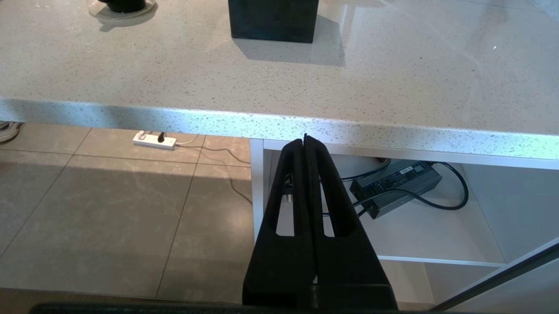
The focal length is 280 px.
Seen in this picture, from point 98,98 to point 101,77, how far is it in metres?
0.037

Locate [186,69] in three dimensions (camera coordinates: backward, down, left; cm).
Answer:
(-34.5, -10.8, 11.6)

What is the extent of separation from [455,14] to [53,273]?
1445 millimetres

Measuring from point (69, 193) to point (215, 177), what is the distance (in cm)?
62.7

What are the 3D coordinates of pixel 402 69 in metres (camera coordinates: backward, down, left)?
(-0.366, -0.114, -0.161)

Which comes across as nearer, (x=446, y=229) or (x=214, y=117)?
(x=214, y=117)

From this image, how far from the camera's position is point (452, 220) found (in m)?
0.694

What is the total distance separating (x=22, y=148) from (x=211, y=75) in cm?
153.8

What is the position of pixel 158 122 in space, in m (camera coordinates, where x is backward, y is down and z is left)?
(-0.324, -0.039, 0.140)

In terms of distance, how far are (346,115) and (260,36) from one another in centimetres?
19.0

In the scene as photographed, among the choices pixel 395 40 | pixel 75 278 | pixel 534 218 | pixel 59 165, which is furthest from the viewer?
pixel 59 165

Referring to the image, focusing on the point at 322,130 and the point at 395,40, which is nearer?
the point at 322,130

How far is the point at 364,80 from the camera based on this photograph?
34.8 cm

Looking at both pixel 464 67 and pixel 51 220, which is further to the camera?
pixel 51 220

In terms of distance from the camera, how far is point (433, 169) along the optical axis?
0.710 m

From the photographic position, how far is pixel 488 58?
0.395 metres

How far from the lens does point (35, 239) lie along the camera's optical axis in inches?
43.12

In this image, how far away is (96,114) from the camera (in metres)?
0.320

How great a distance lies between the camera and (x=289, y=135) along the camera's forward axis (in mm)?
328

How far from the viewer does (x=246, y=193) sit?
4.151ft

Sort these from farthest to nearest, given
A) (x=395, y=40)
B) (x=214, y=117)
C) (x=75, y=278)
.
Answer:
(x=75, y=278) > (x=395, y=40) > (x=214, y=117)

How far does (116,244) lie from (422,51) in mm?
1216

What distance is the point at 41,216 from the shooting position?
114.5 centimetres
